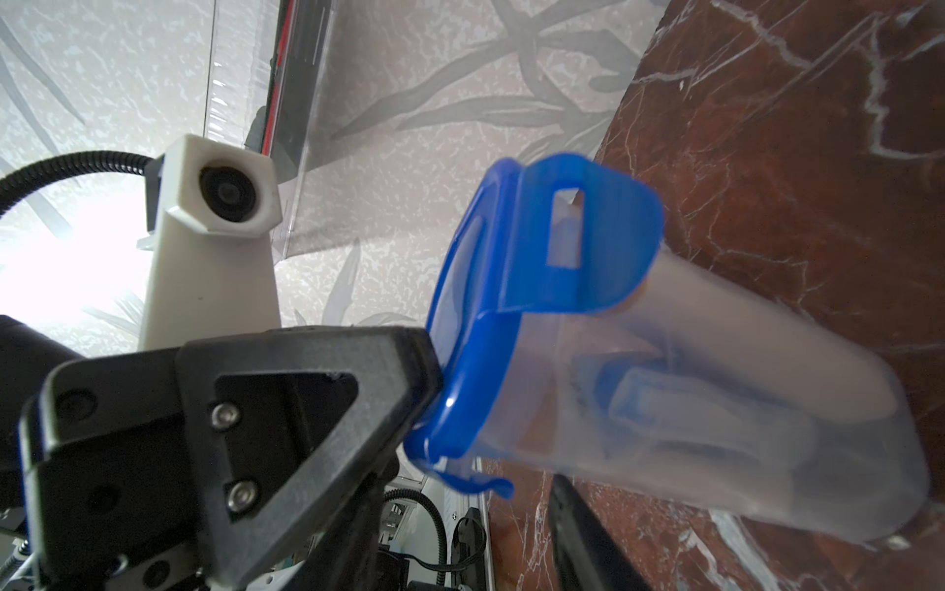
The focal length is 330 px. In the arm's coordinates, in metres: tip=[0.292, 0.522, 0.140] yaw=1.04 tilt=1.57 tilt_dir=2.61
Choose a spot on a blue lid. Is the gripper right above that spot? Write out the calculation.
Blue lid: pixel (500, 279)
Where the gripper would land: (463, 486)
Error right in the image ≈ 0.059 m
Error up in the image ≈ -0.001 m
Image right, in the arm's axes = (cos(yaw), sin(yaw)) = (cos(1.04), sin(1.04)) = (0.506, 0.862)
Image up, in the arm's axes = (-sin(yaw), cos(yaw)) = (-0.862, 0.506)
Move = error right × image right + error up × image up = 0.059 × (0.506, 0.862) + (-0.001) × (-0.862, 0.506) = (0.031, 0.050) m
New position = tip + move = (0.292, 0.522) + (0.031, 0.050) = (0.323, 0.572) m
Length of the move = √(0.031² + 0.050²) = 0.059 m
Lined up (within 0.02 m)? 0.059 ≥ 0.02, so no
